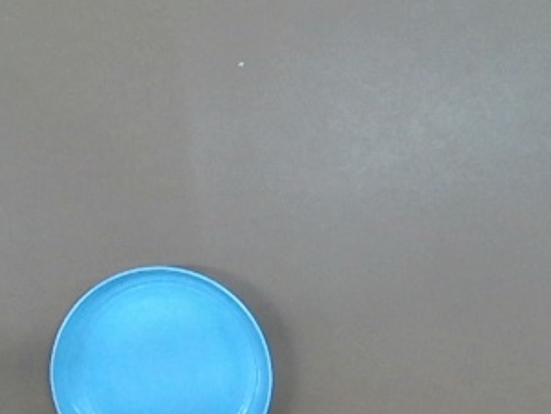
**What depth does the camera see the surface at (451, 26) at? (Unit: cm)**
62.5 cm

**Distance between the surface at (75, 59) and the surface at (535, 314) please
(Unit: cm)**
46.2 cm

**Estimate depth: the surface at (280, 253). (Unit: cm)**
63.0 cm

